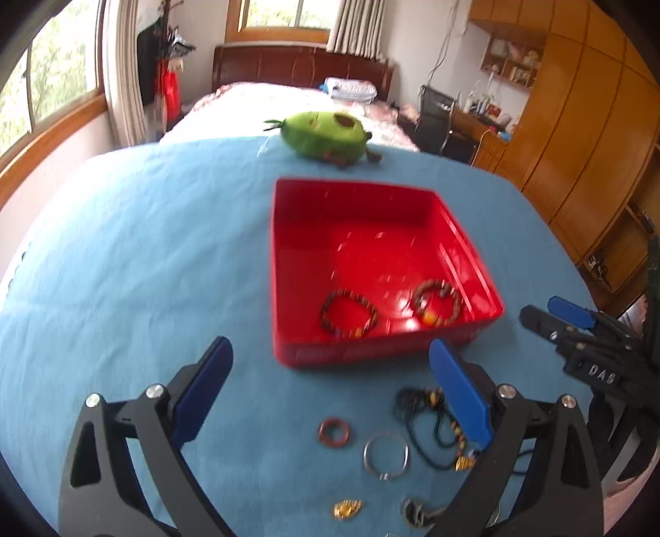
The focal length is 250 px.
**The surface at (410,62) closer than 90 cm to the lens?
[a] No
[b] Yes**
a

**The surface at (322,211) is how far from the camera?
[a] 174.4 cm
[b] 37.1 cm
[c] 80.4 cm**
b

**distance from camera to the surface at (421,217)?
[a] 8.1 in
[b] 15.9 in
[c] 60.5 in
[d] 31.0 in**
b

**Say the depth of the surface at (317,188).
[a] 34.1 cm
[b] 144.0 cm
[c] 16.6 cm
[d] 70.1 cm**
a

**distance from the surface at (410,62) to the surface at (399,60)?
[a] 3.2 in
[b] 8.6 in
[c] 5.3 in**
c

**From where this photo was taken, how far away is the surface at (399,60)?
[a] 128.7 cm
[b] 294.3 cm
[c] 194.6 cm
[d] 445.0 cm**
c

